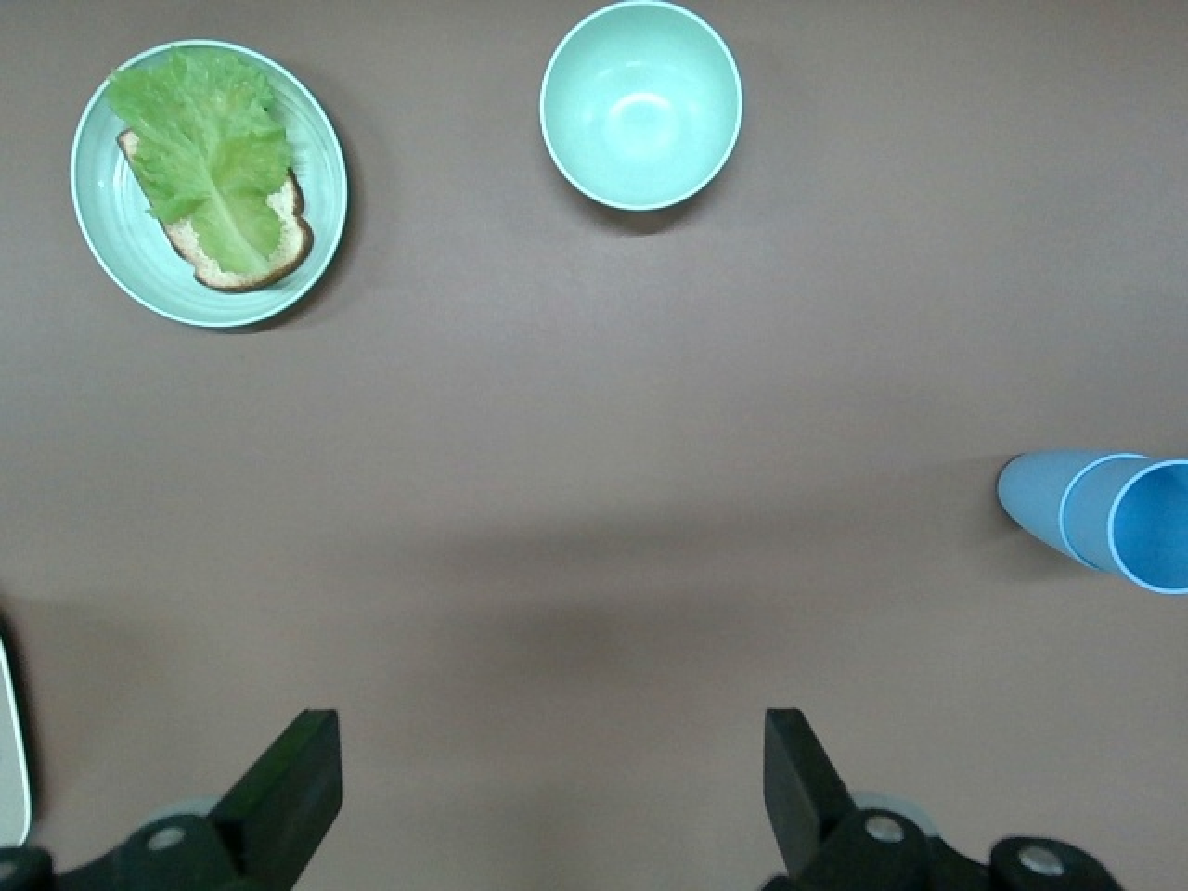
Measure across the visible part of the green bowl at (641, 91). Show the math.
Physical size ≈ 13.6 cm
Edge pixels: (541, 105), (741, 105)
Apparent size = 741 - 541 = 200 px
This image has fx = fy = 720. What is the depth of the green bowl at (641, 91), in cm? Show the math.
Distance from the camera = focal length × physical size / apparent size = 720 × 13.6 / 200 = 49.0 cm
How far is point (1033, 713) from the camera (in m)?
0.578
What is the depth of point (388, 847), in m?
0.600
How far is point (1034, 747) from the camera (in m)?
0.582
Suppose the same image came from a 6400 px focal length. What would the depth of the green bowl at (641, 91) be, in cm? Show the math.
Distance from the camera = focal length × physical size / apparent size = 6400 × 13.6 / 200 = 435.2 cm
